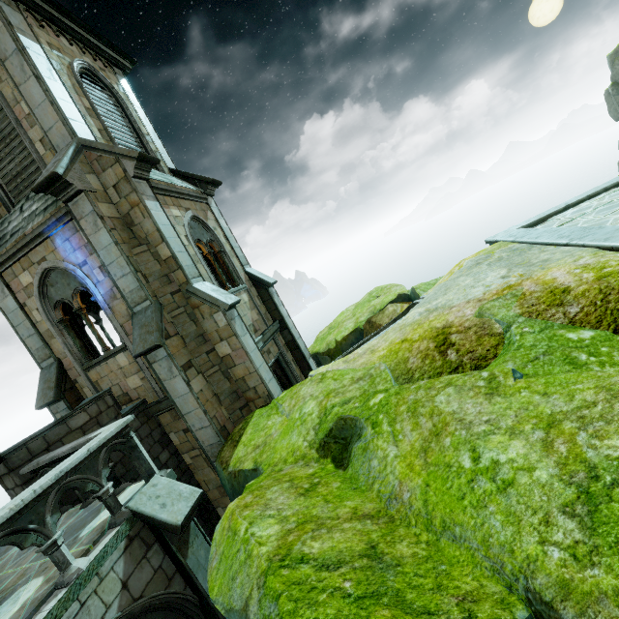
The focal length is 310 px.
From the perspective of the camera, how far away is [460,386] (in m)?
3.96

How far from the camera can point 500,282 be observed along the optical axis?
592 centimetres

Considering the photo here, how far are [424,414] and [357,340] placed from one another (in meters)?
9.62

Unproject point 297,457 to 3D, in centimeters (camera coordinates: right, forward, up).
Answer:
(-22, 562, -269)

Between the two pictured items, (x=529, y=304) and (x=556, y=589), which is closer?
(x=556, y=589)

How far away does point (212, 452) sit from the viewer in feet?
29.1

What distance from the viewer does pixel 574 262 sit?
5234 millimetres

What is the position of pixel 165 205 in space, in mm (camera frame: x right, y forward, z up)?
(-4564, 9836, 3304)

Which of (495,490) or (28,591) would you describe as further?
(28,591)

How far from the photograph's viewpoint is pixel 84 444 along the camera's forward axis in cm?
570

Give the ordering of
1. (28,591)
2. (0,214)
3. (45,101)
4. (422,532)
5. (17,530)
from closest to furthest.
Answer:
1. (422,532)
2. (17,530)
3. (28,591)
4. (45,101)
5. (0,214)

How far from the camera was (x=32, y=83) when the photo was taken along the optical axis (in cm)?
859

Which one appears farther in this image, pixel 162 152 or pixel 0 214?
pixel 162 152

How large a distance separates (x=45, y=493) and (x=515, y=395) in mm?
6164

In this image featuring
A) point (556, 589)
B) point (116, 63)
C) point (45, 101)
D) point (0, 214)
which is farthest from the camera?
point (116, 63)

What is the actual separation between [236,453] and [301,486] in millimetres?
3458

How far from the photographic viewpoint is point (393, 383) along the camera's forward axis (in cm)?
552

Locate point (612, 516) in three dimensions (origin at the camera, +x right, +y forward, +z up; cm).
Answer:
(208, 212, -142)

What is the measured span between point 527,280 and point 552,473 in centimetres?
390

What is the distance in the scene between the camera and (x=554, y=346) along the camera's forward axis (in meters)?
4.04

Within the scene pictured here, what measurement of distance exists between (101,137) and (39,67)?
6.64 feet

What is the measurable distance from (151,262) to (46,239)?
298cm

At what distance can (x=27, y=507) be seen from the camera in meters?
4.04
